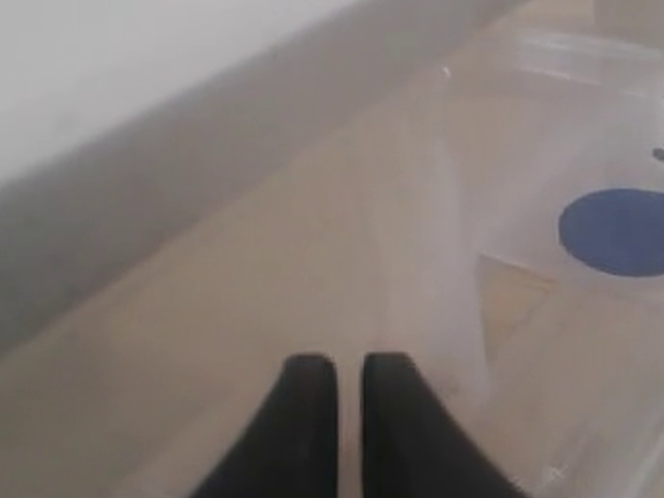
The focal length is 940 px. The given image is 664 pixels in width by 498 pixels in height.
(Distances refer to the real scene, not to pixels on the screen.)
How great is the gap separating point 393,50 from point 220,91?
38 millimetres

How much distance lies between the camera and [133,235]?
10.5 centimetres

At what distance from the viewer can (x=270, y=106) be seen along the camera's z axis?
0.121 meters

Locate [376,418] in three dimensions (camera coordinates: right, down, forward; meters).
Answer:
(0.004, 0.017, 0.095)

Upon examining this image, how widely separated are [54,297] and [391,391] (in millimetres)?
36

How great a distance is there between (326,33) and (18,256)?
54 mm

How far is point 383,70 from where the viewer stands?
0.460ft

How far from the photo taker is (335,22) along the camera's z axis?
0.424 ft

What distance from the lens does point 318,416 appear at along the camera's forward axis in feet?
0.313

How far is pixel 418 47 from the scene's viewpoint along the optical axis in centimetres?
14.7

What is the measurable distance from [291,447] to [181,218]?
0.111 feet

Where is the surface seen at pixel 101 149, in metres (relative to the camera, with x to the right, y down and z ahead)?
(-0.024, -0.011, 0.100)

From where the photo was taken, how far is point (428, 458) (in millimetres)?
85

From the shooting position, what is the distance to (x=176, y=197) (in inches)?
4.31

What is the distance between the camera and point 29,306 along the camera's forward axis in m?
0.096

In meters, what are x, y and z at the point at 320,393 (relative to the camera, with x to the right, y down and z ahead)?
(-0.001, 0.015, 0.101)
